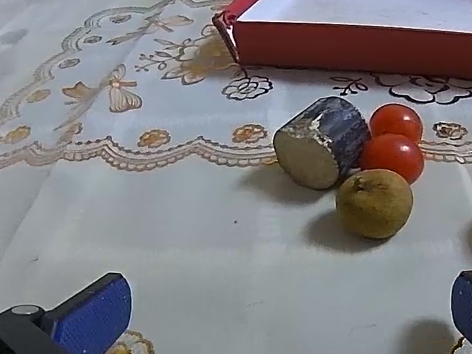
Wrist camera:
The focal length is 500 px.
Is the small brown fuzzy kiwi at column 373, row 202 under 0.02 meters across? Answer yes or no. no
In the image, should the cream cloth at column 56, row 133 move up or down to reach the small brown fuzzy kiwi? down
in this photo, which way does the small brown fuzzy kiwi have to slide to end up at the cream cloth at column 56, row 133: right or left? left
Which is it for the small brown fuzzy kiwi to reach the cream cloth at column 56, row 133: farther from the camera, or closer to it? farther
